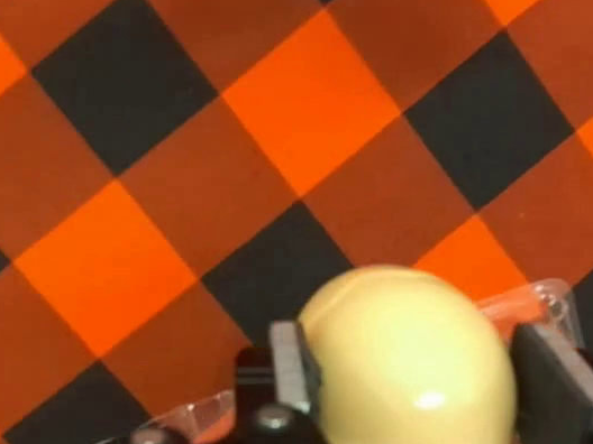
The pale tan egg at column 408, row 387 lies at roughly 148 mm from the camera.
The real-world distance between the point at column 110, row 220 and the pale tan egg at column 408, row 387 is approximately 133 mm.
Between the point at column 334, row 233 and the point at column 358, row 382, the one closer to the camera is the point at column 358, row 382.
